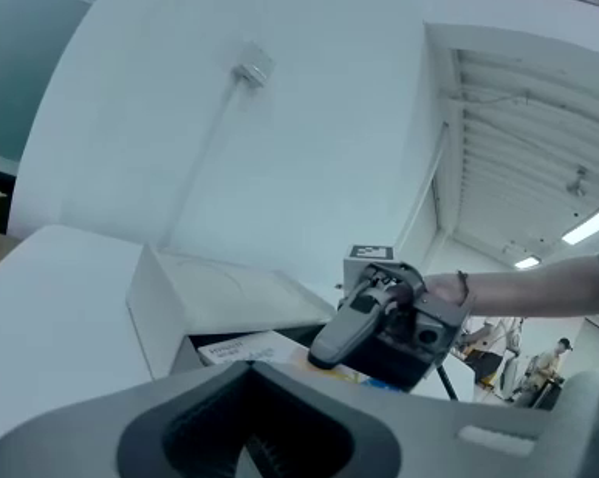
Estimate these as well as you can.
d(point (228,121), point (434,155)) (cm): 217.6
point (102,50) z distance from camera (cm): 24.5
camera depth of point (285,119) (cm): 62.9
